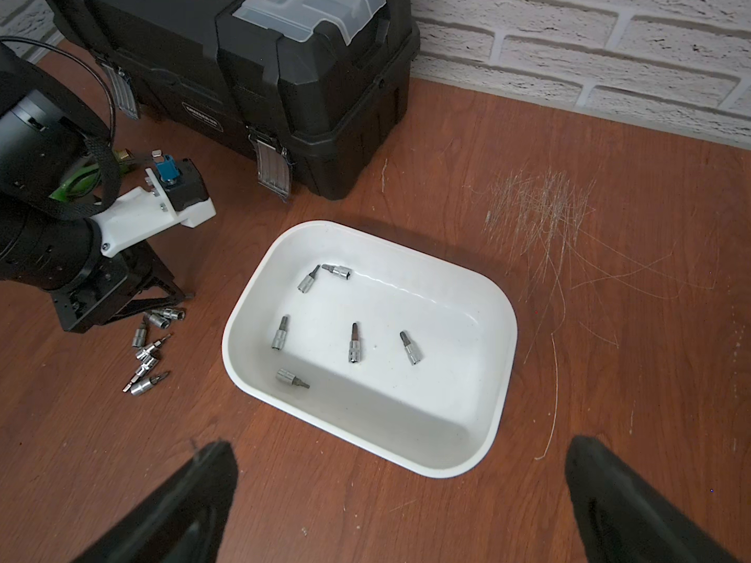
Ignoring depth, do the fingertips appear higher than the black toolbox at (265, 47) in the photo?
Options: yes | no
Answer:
no
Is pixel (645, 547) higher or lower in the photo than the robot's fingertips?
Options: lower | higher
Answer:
lower
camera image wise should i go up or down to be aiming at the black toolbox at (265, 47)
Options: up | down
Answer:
up
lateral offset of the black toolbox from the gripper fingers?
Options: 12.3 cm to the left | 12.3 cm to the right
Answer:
12.3 cm to the left
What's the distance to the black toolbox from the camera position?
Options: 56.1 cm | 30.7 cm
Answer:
30.7 cm
